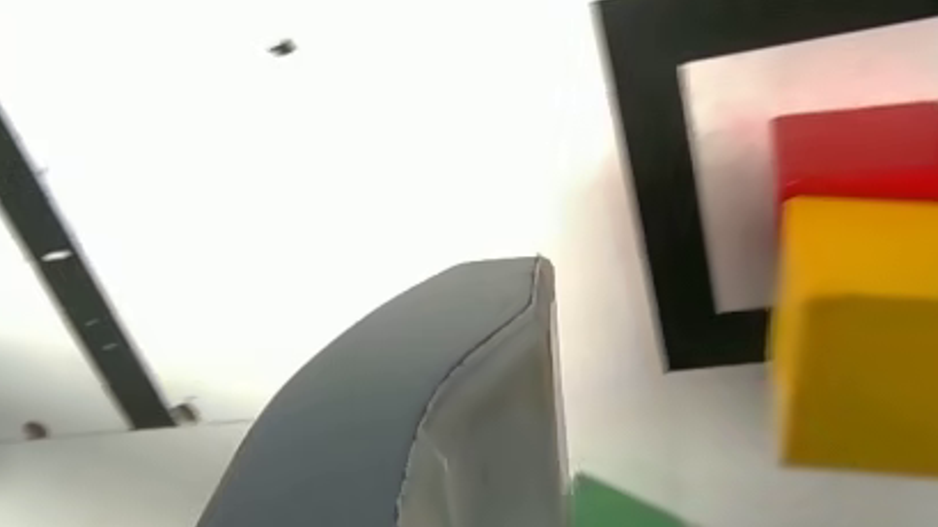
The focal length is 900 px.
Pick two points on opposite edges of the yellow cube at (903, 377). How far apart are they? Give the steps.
Physical span: about 5.3 cm
Endpoints: (897, 473), (915, 203)
Span in pixels = sqrt((915 - 897)^2 + (473 - 203)^2) = 271 px
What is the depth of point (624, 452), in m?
0.284
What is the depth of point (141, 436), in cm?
31.6
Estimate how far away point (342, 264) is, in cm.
26.2
